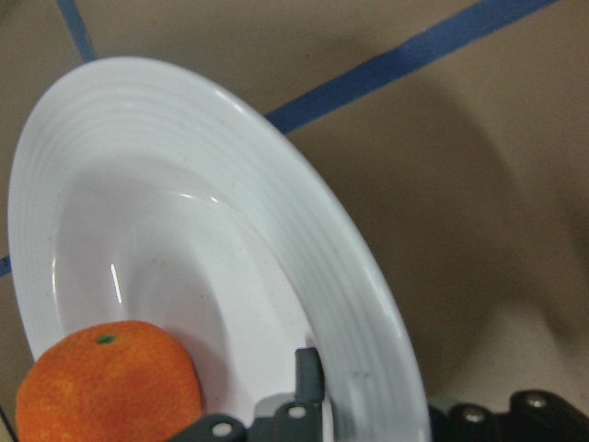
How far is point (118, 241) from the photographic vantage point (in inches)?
7.59

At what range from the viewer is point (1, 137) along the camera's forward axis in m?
0.237

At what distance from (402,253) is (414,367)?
5.3 centimetres

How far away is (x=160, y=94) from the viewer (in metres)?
0.130

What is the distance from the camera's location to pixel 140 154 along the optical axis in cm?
15.1

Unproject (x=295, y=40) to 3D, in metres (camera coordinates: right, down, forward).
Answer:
(0.000, -0.064, 0.151)

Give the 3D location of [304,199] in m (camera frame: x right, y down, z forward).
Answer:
(0.002, -0.006, 0.116)

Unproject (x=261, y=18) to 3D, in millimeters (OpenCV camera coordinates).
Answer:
(-13, -73, 155)

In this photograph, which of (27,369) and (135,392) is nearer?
(135,392)

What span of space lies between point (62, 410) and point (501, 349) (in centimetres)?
15.2

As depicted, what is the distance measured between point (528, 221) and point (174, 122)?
11.5cm

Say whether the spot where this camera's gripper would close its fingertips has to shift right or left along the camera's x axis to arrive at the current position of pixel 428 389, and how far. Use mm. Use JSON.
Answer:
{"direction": "right", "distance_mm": 38}

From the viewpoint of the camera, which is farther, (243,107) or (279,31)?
(279,31)

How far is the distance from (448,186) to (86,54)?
16.8 cm

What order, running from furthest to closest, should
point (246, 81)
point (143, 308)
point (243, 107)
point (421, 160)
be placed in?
point (143, 308) → point (246, 81) → point (421, 160) → point (243, 107)

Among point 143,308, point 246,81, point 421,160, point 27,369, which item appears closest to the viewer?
point 421,160

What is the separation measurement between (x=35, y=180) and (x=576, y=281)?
0.671 ft

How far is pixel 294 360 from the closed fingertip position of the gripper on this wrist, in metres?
0.014

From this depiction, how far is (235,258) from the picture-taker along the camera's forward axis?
0.167 meters

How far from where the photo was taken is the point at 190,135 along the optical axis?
0.430 feet

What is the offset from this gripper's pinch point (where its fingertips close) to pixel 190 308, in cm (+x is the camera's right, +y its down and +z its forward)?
(-5.8, -2.0, 2.7)

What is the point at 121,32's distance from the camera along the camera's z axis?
183 millimetres

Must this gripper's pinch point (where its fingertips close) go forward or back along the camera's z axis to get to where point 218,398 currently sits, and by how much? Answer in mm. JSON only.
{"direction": "forward", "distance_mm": 31}

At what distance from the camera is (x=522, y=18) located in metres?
0.122

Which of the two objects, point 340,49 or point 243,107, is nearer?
point 243,107

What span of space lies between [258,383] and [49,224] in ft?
0.373

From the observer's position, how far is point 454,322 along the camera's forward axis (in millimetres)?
152
